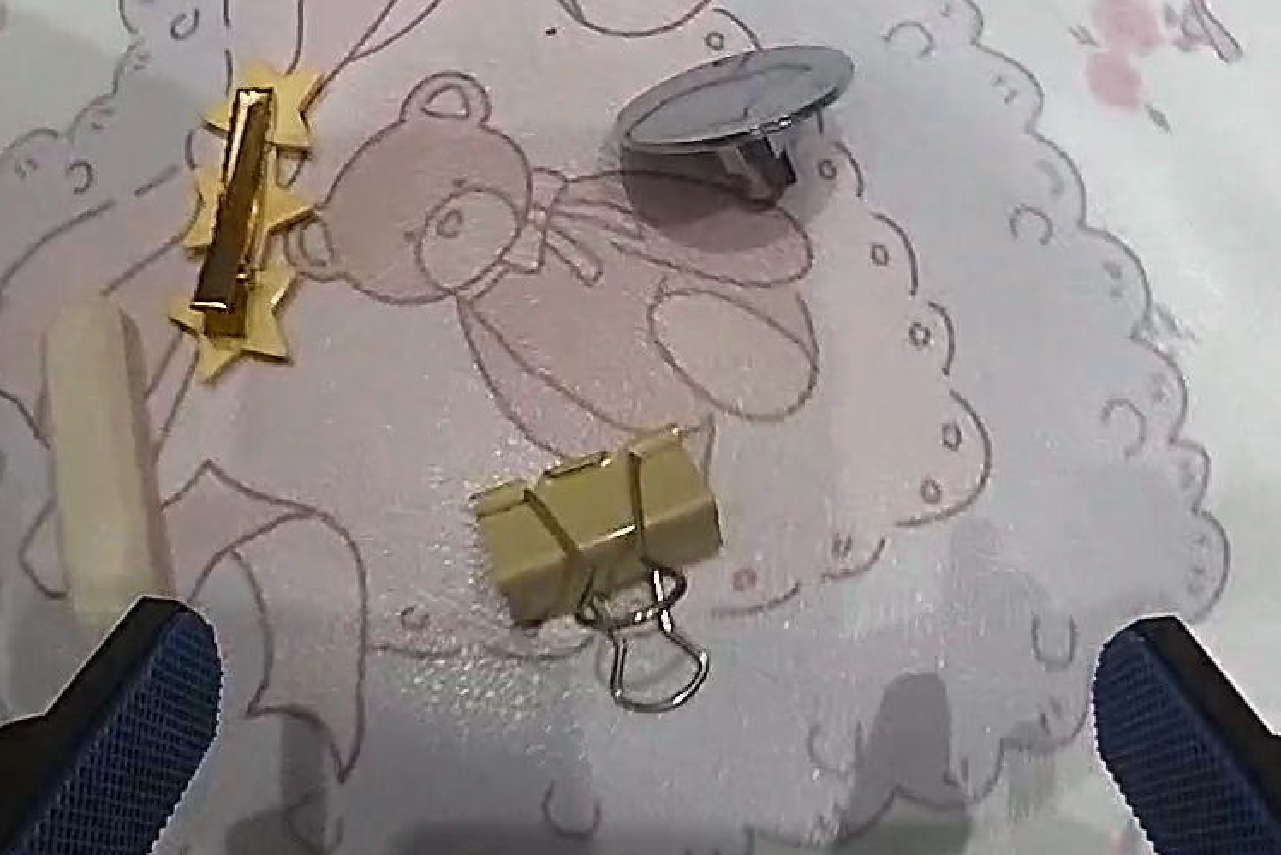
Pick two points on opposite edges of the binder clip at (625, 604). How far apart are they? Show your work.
Real size ≈ 4.2 cm
Opposite edges: (577, 460), (662, 711)
Size in the image = sqrt((662 - 577)^2 + (711 - 460)^2) = 265 px
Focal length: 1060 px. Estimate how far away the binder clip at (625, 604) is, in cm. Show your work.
Depth = focal length * real size / size in the image = 1060 * 4.2 / 265 = 16.8 cm
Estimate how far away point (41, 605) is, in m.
0.159
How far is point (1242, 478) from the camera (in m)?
0.168
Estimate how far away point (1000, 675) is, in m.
0.157
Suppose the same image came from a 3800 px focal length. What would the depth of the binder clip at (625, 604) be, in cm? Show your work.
Depth = focal length * real size / size in the image = 3800 * 4.2 / 265 = 60.2 cm
